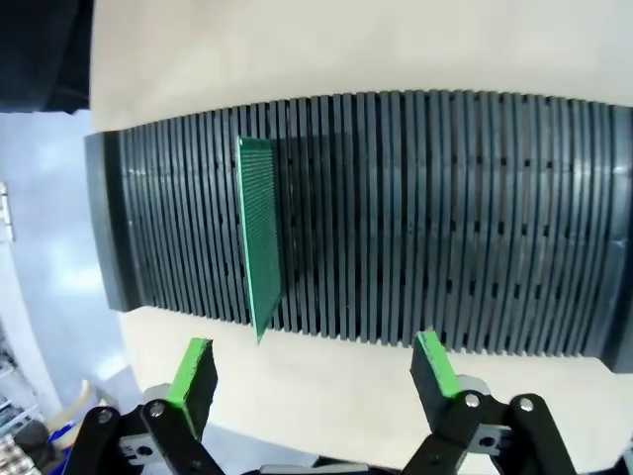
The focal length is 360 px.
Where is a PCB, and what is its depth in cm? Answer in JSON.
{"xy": [259, 238], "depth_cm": 22.0}
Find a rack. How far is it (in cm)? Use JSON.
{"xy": [445, 219], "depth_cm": 21.9}
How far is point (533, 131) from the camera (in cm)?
18.5
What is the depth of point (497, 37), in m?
0.195
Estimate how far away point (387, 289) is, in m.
0.244
